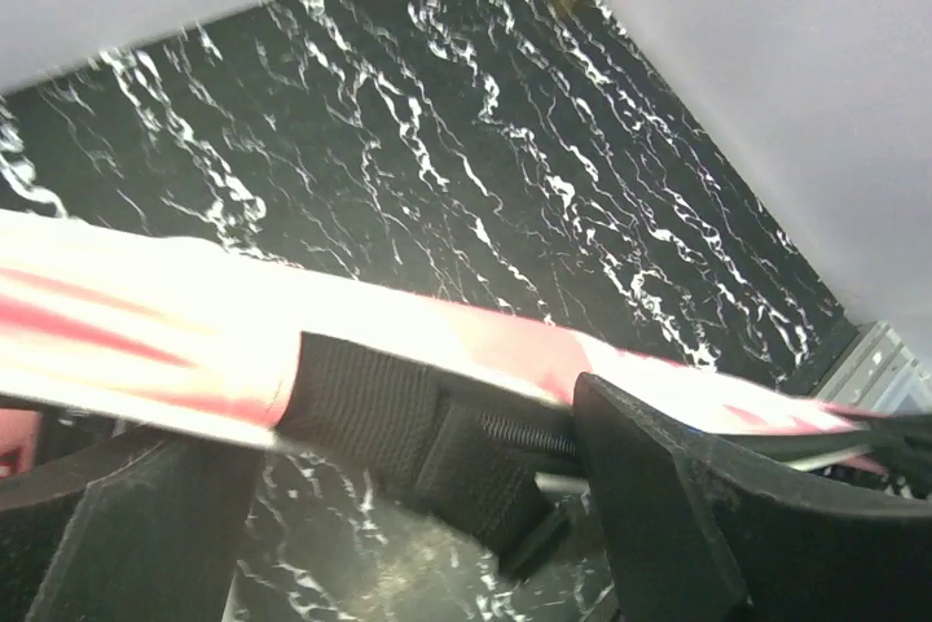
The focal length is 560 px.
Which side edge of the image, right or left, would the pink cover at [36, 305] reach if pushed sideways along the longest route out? right
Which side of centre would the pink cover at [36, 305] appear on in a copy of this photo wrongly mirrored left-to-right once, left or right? right
